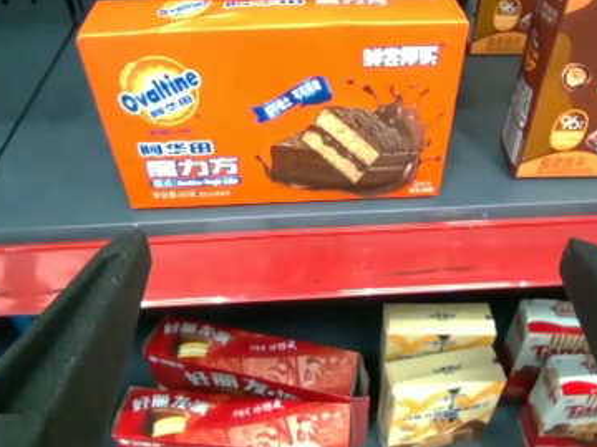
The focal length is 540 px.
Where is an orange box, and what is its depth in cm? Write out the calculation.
Position in the image: (274, 93)
Opposite edges: (96, 105), (459, 88)
Size in the image = sqrt((459 - 96)**2 + (105 - 88)**2) = 363 px
Actual size ~ 17.0 cm
Distance = focal length * actual size / size in the image = 540 * 17.0 / 363 = 25.3 cm
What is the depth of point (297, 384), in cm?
57.3
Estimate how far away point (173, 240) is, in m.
0.29
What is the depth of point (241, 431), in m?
0.55
